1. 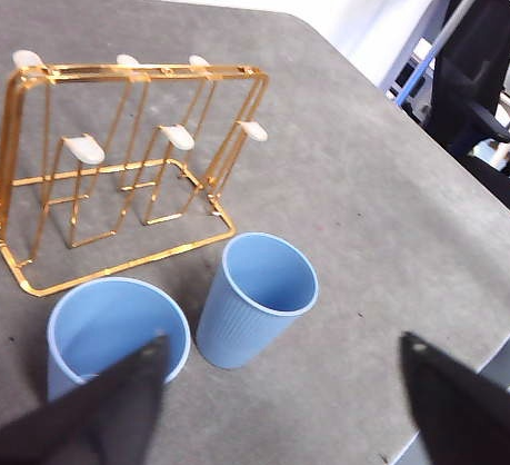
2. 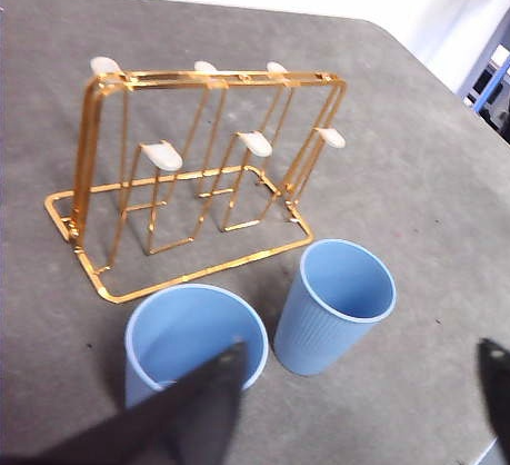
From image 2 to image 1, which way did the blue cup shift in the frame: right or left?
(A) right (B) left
(B)
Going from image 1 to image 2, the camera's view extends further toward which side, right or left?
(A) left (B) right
(A)
